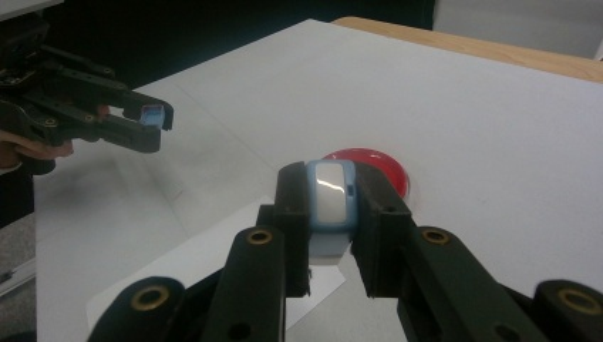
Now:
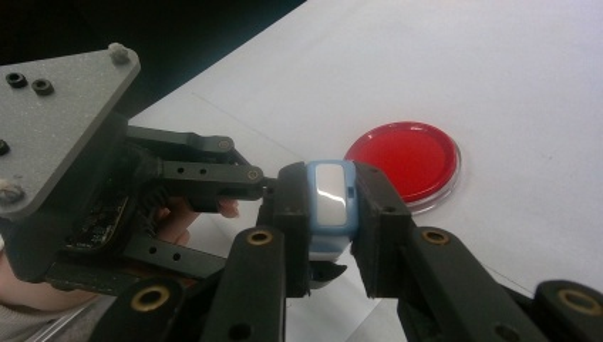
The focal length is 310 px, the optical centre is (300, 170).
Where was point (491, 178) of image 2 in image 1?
[431, 212]
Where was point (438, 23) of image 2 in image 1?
[416, 67]
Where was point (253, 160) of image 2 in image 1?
[223, 160]
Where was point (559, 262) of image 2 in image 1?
hidden
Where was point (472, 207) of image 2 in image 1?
hidden
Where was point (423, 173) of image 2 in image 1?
hidden
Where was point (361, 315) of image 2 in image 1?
[294, 317]
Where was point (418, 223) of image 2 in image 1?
hidden
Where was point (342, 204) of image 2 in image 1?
moved
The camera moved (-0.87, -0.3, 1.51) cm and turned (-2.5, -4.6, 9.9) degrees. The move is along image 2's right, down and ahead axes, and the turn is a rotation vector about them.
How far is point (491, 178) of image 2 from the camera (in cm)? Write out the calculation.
Same point in image 1: (431, 212)
Lens distortion: small
With the camera's turn undone = (431, 212) rotated by (2.5, 4.6, -9.9) degrees = (465, 174)
Parallax in x = 465 - 491 = -26 px
Pixels from centre = 465 - 300 = 165 px
Depth = (focal length * move right - pixels from centre * move ahead) / parallax = (310 * (-0.87) - 165 * 1.51) / (-26) = (-269.7 - 249.15) / (-26) = -518.85 / (-26) = 20.0 cm
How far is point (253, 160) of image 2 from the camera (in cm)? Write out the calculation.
Same point in image 1: (223, 160)
Lens distortion: small
With the camera's turn undone = (223, 160) rotated by (2.5, 4.6, -9.9) degrees = (247, 158)
Parallax in x = 247 - 253 = -6 px, too small to triangulate
Depth ≈ 29.6 cm
